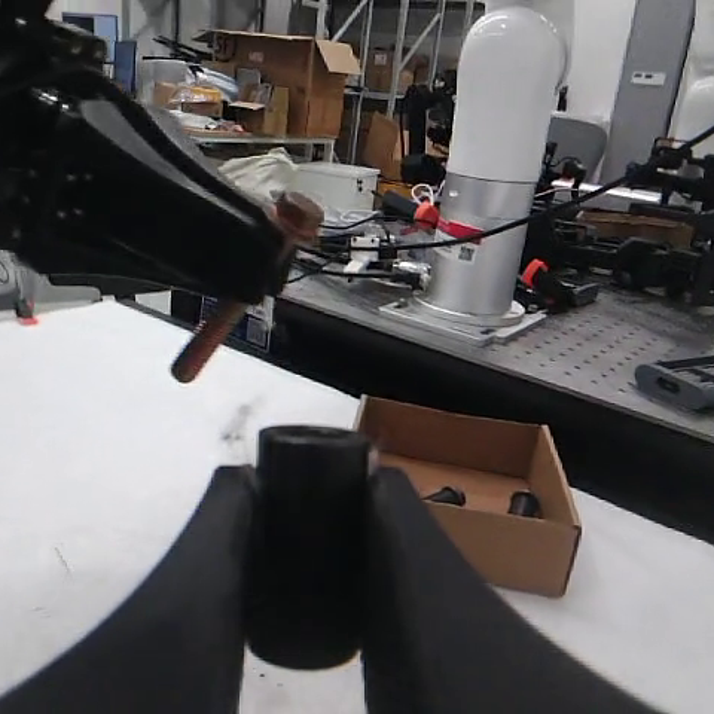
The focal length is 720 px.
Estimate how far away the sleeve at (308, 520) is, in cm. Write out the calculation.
Physical size ≈ 3.6 cm
Edge pixels: (299, 670), (314, 426)
Size in the image = √((314 - 299)² + (670 - 426)²) = 244 px
Depth = focal length · physical size / size in the image = 720 · 3.6 / 244 = 10.6 cm
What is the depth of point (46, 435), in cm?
56.2
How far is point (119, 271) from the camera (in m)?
0.220
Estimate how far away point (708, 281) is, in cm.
96.0
